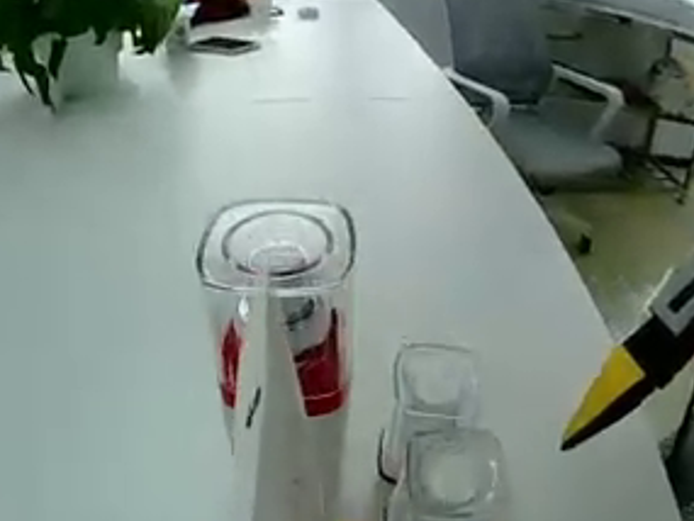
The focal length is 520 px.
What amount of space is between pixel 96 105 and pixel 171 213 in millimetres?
406

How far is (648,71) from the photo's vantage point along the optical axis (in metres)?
1.95

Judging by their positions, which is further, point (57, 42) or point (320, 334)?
point (57, 42)

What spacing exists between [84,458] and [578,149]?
1.56 metres

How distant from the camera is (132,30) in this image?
0.78 metres

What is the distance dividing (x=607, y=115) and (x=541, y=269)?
57.12 inches

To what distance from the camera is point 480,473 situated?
0.12 metres

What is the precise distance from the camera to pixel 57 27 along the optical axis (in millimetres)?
615

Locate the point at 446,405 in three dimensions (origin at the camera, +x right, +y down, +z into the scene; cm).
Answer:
(3.0, 4.1, 14.4)

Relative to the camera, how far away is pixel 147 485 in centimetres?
23.6

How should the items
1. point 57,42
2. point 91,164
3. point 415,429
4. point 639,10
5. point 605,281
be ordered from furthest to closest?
point 639,10 > point 605,281 > point 57,42 > point 91,164 > point 415,429

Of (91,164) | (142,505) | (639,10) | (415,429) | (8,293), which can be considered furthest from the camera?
(639,10)

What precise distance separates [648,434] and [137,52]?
0.92 metres

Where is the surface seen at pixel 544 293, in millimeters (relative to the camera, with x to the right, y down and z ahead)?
(152, 23, 375)

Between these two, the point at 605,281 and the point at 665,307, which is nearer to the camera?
the point at 665,307

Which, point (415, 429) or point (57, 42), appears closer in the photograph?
point (415, 429)

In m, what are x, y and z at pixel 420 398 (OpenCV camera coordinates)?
(0.022, 0.039, 0.146)

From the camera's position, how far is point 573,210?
6.686 ft

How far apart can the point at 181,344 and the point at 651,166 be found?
285.5cm

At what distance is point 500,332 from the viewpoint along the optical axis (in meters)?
0.34

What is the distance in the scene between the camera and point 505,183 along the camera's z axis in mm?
512

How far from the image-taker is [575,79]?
158.0cm
